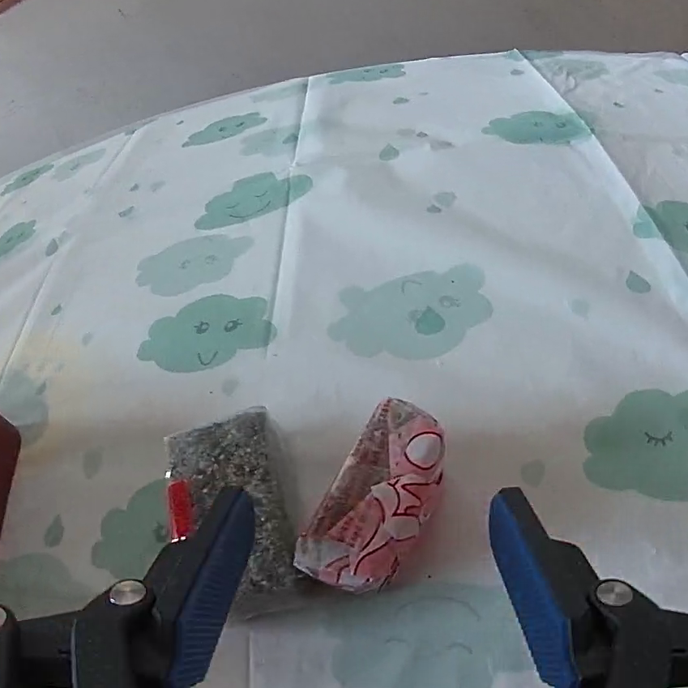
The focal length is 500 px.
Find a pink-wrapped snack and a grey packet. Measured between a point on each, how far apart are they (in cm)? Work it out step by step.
Pink-wrapped snack: pixel (379, 515), depth ≈ 12.1 cm
Grey packet: pixel (237, 475), depth ≈ 13.9 cm
Gap in the image plane ≈ 4.1 cm
Depth gap = 13.9 - 12.1 = 1.8 cm
Straight-line distance = √(gap in the image plane² + depth gap²) = √(4.1² + 1.8²) = 4.5 cm
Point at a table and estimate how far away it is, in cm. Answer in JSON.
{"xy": [460, 207], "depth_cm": 23.2}
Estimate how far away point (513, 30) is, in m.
0.837
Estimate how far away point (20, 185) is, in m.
0.393
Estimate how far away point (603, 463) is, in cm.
14.7
